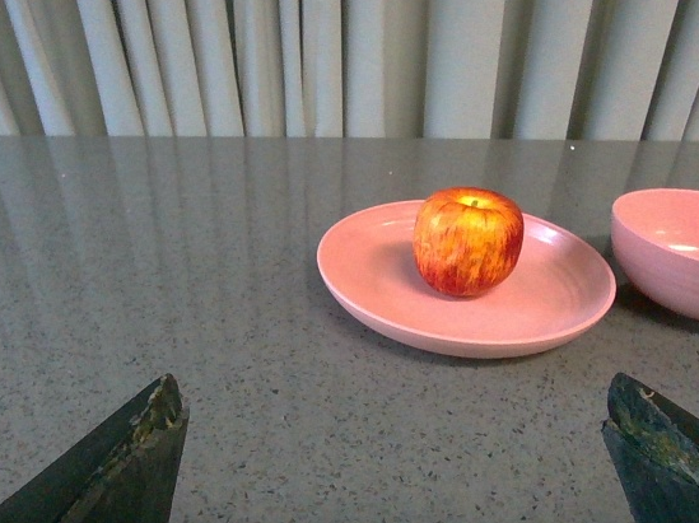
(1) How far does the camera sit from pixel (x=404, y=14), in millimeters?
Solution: 664mm
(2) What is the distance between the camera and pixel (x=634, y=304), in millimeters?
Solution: 345mm
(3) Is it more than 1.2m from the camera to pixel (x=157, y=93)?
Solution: No
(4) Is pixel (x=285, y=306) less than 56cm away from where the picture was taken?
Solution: Yes
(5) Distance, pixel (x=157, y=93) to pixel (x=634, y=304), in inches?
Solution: 24.6in
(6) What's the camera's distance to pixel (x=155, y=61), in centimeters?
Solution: 67.0cm
